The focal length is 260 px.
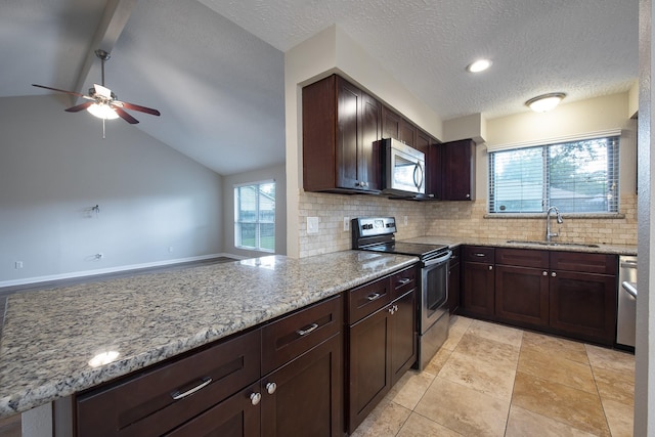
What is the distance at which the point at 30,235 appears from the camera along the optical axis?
5.01 meters

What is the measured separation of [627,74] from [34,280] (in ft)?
29.9

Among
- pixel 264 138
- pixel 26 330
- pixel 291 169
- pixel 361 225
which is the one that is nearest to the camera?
pixel 26 330

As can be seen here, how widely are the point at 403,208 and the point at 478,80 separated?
60.8 inches

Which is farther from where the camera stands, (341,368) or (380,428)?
(380,428)

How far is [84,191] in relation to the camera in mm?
5578

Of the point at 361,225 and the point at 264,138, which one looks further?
the point at 264,138

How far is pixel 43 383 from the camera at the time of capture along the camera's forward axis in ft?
1.67

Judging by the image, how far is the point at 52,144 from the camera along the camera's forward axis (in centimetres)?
522

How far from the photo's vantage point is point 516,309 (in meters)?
2.77

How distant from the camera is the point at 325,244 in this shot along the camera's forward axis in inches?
83.9

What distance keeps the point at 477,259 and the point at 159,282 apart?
3.06 meters

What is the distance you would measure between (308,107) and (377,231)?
1339mm

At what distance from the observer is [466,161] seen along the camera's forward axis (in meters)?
3.37

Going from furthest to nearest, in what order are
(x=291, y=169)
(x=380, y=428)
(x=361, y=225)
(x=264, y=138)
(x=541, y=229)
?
(x=264, y=138) → (x=541, y=229) → (x=361, y=225) → (x=291, y=169) → (x=380, y=428)

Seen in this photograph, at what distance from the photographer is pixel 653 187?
64 centimetres

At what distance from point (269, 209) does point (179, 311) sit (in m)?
6.02

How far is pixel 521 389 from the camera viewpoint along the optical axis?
72.6 inches

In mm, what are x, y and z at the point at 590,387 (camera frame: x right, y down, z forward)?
(1872, 1204, 1854)

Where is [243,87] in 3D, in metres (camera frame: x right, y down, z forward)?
(-1.19, -1.85, 3.67)

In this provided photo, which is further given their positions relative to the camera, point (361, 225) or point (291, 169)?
point (361, 225)

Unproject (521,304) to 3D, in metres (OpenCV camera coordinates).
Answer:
(2.04, 0.91, 2.74)

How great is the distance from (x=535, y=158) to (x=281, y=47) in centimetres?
320
